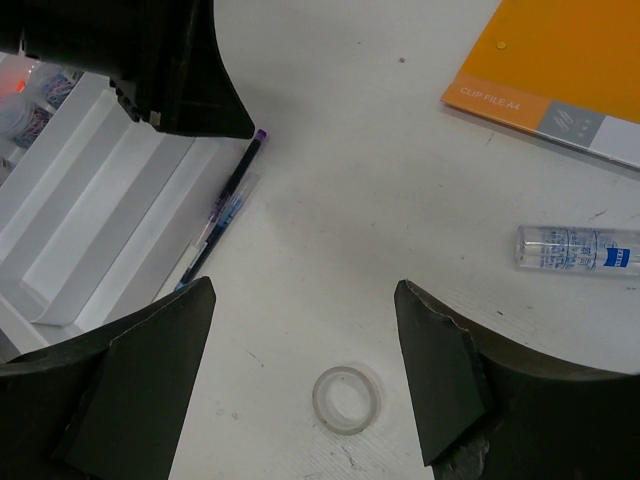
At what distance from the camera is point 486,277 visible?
31.3 cm

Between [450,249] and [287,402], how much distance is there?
18.8 centimetres

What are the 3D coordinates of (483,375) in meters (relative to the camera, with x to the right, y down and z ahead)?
(0.030, 0.024, 0.072)

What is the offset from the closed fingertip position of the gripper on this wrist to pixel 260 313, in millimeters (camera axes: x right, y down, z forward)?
(-49, 45, 210)

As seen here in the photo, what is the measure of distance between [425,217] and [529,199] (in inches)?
3.34

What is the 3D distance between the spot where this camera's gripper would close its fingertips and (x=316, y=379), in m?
0.201

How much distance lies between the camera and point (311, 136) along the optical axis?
40.3 centimetres

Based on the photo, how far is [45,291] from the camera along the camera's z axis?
43.6 cm

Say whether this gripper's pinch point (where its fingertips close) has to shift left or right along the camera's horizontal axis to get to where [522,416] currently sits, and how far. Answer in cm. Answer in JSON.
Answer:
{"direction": "right", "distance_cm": 3.7}

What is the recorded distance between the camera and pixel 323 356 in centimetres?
33.1

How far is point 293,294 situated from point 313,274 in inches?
1.01

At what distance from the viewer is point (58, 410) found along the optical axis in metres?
0.063

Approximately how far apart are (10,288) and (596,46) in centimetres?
62.9

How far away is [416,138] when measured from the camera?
1.209ft

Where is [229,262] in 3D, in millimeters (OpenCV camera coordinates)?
(-89, 16, 385)

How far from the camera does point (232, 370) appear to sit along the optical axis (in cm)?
35.1

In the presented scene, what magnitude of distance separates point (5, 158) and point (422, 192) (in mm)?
508

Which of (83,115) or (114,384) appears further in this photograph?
(83,115)

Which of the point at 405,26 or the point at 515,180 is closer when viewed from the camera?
the point at 515,180

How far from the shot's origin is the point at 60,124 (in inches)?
19.13

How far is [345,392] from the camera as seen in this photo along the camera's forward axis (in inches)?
12.48

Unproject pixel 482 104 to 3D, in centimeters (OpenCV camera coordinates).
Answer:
(14.5, -12.6, 34.7)

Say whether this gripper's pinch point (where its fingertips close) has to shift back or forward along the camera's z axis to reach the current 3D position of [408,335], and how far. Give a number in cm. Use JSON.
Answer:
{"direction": "back", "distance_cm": 1.9}

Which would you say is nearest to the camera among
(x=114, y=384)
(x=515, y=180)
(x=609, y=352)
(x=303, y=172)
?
(x=114, y=384)

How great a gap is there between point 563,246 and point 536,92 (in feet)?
0.482

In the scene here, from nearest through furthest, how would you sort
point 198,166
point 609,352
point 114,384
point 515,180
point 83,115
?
point 114,384
point 609,352
point 515,180
point 198,166
point 83,115

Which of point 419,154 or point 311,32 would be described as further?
point 311,32
